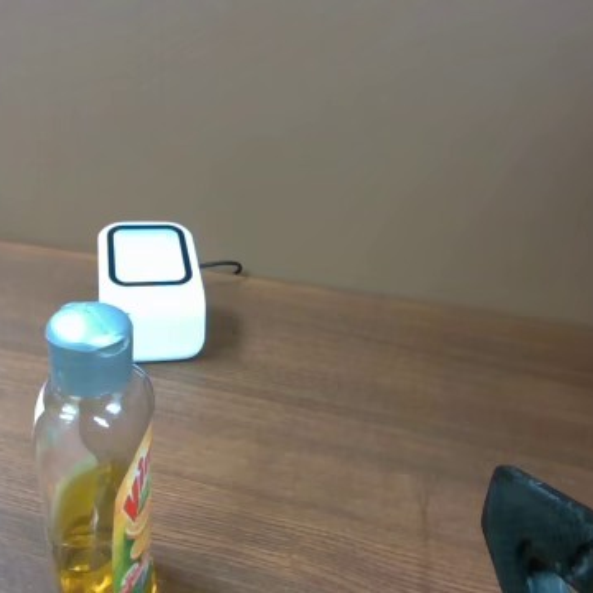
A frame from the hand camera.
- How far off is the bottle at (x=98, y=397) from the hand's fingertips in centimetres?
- 11.0 cm
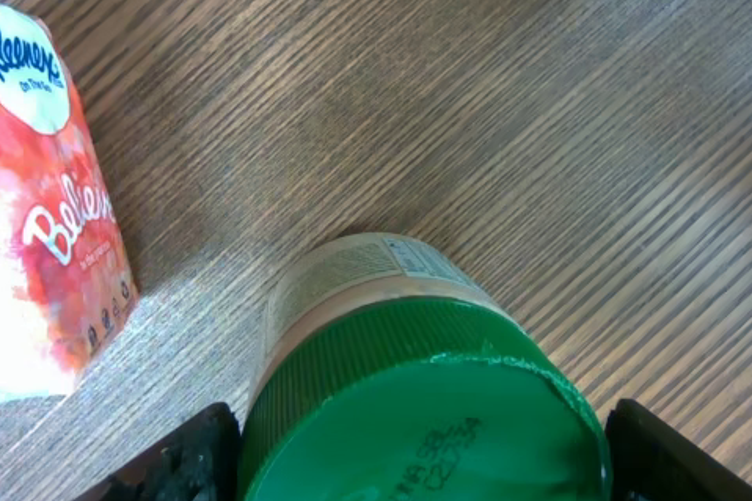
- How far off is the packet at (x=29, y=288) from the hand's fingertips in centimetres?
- 7.5 cm
